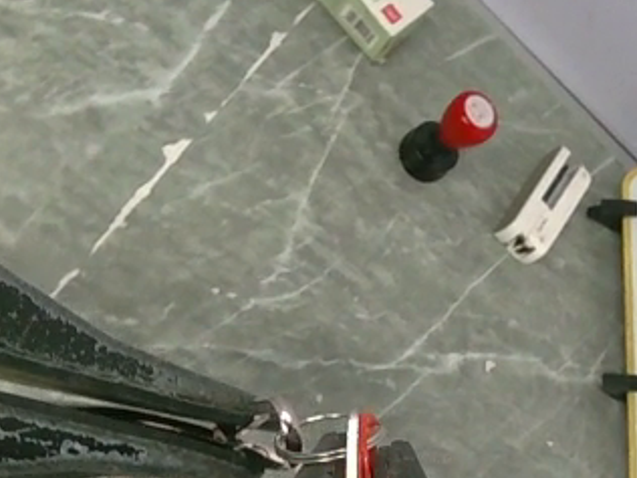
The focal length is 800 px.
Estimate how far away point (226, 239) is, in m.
0.499
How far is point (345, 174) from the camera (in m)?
0.555
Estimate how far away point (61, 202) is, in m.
0.452
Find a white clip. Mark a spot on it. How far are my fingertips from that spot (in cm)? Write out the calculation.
Where the fingertips would meet: pixel (385, 445), depth ≈ 14.9 cm
White clip: pixel (559, 184), depth ≈ 62.2 cm
Ahead = object depth − fingertip depth = 62.2 − 14.9 = 47.3 cm
Right of the fingertips ≈ 12.6 cm
Down from the fingertips ≈ -15.1 cm
Straight-line distance = √(ahead² + right² + down²) = √(47.3² + 12.6² + (-15.1)²) = 51.2 cm
